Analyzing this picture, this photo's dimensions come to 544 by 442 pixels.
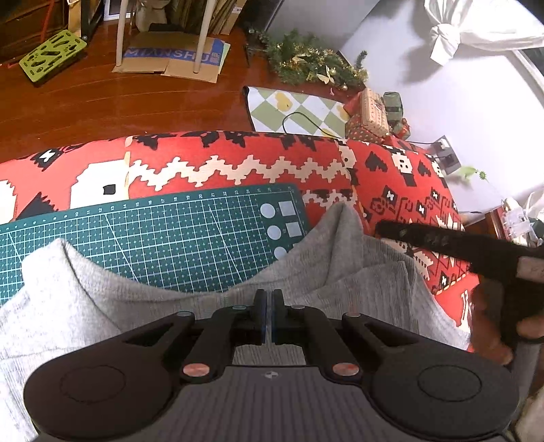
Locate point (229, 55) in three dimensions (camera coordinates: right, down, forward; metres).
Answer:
(-0.214, -0.899, 1.016)

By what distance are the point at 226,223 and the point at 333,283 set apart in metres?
0.099

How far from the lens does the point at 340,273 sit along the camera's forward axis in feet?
0.688

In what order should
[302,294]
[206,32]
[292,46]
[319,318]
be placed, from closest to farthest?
[319,318] → [302,294] → [206,32] → [292,46]

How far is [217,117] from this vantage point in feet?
2.873

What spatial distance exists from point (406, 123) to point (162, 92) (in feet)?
3.709

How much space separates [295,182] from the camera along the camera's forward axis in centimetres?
24.0

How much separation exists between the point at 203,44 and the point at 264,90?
1.137 ft

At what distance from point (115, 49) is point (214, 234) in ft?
4.190

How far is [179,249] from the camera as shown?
0.175 meters

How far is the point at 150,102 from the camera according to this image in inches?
30.84

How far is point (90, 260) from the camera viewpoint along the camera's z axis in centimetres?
14.5

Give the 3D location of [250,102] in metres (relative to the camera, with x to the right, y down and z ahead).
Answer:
(-0.091, -0.549, 0.933)

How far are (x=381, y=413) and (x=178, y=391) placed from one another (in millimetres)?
48

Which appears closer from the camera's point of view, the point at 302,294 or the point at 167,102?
the point at 302,294

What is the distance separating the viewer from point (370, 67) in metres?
1.202

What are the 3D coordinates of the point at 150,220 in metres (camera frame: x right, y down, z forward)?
(-0.091, -0.012, 0.173)

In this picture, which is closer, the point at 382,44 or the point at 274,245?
the point at 274,245

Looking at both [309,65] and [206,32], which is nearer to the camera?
[206,32]

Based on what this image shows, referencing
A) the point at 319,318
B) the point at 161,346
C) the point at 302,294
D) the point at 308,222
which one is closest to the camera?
the point at 161,346

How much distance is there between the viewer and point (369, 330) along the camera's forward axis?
8.1cm

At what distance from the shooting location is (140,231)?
16.7cm

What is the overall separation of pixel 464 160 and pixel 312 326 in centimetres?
124.4
